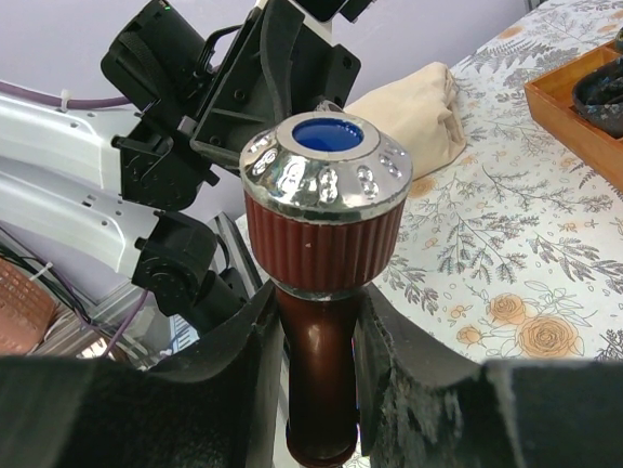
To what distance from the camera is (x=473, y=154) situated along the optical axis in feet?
1.709

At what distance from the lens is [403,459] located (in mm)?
64

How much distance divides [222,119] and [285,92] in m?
0.043

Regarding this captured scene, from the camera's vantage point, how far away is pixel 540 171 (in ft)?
1.441

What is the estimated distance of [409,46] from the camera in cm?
76.1

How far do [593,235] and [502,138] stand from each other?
0.202 meters

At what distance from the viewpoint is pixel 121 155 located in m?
0.342

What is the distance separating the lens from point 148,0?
612mm

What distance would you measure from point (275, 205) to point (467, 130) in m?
0.548

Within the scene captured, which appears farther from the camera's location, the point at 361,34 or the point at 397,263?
the point at 361,34

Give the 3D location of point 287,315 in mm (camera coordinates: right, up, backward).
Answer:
(-6, -22, -112)

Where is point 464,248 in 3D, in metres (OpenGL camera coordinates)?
(0.151, -0.014, -0.415)

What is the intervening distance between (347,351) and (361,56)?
721 millimetres

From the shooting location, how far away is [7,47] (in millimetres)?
582

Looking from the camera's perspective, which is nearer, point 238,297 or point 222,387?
point 222,387

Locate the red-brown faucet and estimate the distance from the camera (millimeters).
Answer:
[322, 242], 85 millimeters

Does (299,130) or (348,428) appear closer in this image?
(299,130)

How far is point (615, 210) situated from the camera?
0.357 m
